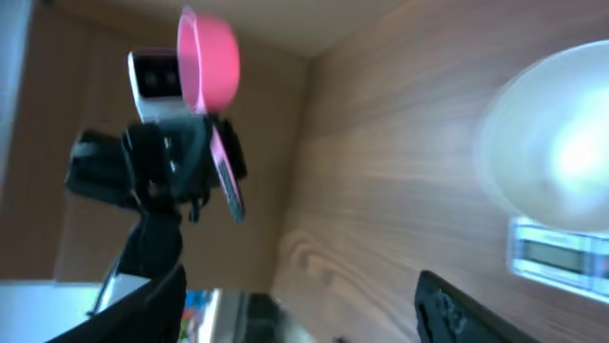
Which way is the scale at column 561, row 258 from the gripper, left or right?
right

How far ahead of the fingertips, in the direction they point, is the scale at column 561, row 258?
about 19.0 centimeters

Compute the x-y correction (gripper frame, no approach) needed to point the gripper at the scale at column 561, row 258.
right 27.9 centimeters / down 15.1 centimeters

